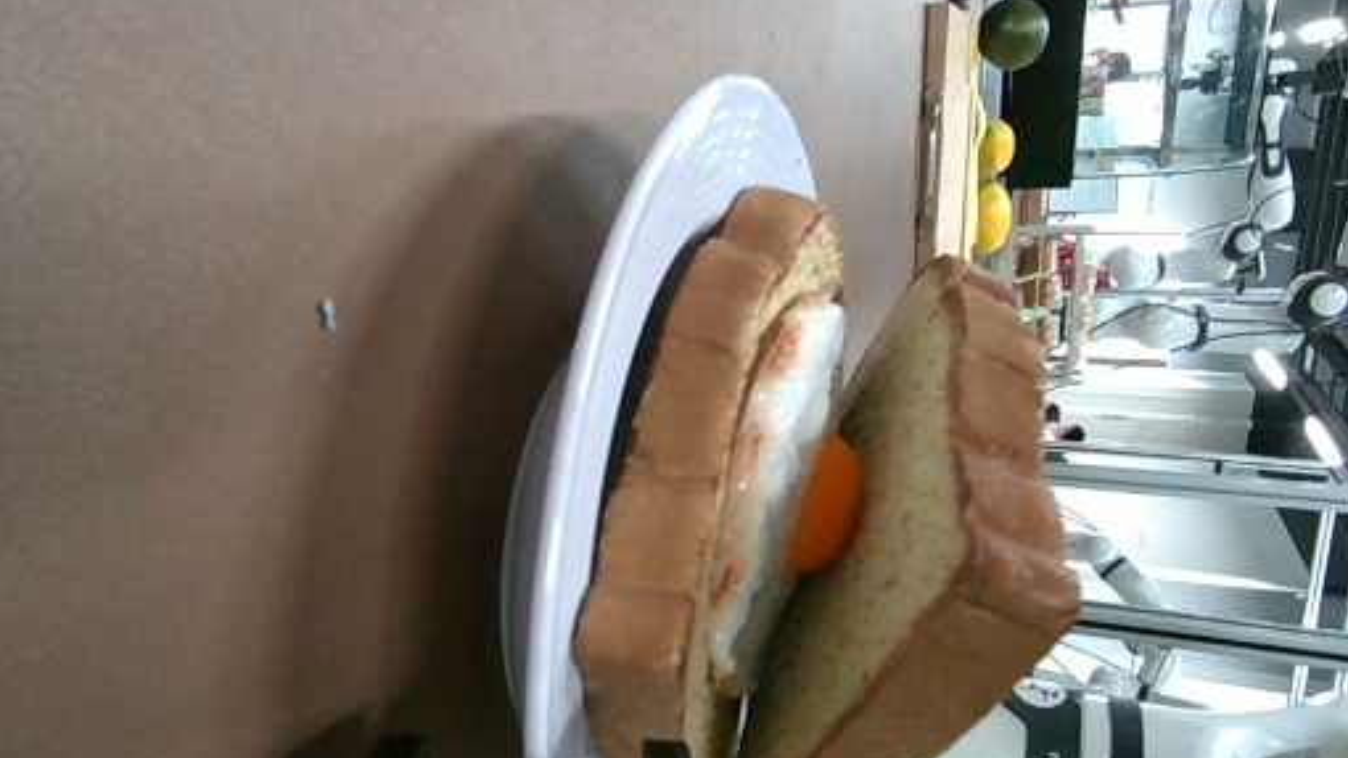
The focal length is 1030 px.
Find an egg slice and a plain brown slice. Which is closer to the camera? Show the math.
Egg slice: pixel (791, 394), depth ≈ 20.2 cm
Plain brown slice: pixel (902, 643), depth ≈ 17.4 cm
Comparison: 17.4 < 20.2
Answer: plain brown slice
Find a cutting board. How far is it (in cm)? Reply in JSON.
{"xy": [950, 117], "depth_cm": 83.5}
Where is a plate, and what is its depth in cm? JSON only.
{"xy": [733, 141], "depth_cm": 21.9}
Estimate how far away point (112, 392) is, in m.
0.116
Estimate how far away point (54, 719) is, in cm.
11.2
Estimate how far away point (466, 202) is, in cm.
18.3
